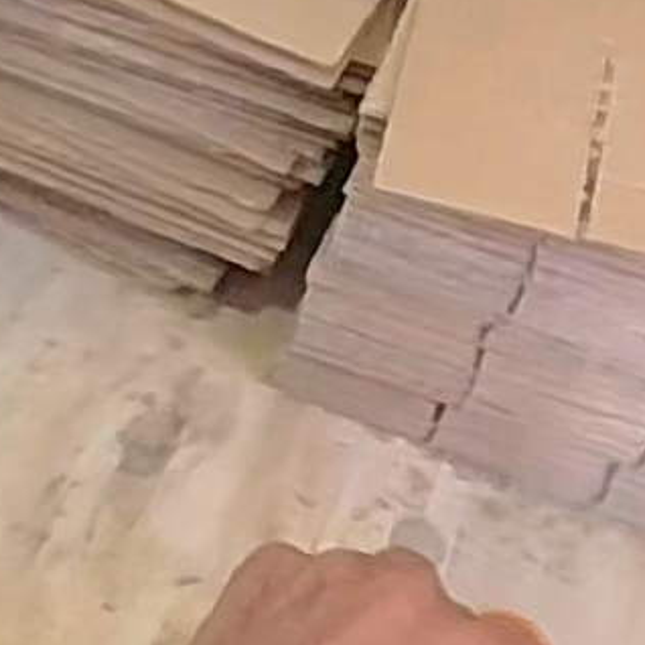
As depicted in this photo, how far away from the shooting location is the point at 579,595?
22.73 inches

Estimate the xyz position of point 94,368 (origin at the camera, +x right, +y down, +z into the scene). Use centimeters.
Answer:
(-10.6, 2.1, 61.6)

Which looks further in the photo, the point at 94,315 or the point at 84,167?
the point at 94,315

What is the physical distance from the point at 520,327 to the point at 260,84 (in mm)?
143

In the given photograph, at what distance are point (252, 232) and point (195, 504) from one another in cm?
12.2

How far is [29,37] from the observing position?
542 mm

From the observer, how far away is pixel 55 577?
1.840ft

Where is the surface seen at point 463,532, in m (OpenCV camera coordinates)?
(0.061, 0.091, 0.590)

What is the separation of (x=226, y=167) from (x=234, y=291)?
10.3 cm

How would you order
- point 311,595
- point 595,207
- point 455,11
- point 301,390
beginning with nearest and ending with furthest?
point 311,595, point 595,207, point 455,11, point 301,390

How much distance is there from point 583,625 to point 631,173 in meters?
0.194

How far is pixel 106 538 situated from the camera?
572 millimetres

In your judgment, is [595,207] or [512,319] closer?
[595,207]

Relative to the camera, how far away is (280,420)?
615mm

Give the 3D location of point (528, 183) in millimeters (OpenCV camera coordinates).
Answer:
(74, -50, 486)

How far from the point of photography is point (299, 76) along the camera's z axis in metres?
0.524

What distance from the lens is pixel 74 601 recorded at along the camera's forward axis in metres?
0.559

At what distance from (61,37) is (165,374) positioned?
167 millimetres

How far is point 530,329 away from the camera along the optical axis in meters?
0.543

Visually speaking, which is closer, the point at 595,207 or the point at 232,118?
the point at 595,207

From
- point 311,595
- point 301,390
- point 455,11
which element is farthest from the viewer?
point 301,390

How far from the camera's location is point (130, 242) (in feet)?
1.987

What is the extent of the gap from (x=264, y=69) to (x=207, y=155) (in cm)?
4.6
